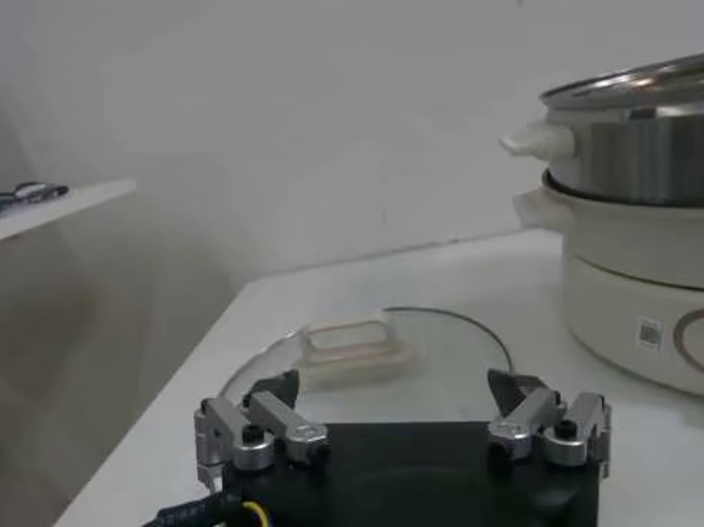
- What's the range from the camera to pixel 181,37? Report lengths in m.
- 0.697 meters
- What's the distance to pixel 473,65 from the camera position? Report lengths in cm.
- 66.4 centimeters
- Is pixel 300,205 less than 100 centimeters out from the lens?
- Yes
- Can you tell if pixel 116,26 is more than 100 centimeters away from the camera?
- No
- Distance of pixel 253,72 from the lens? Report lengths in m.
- 0.702 meters
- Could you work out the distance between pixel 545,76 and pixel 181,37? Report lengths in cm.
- 53.0 centimeters
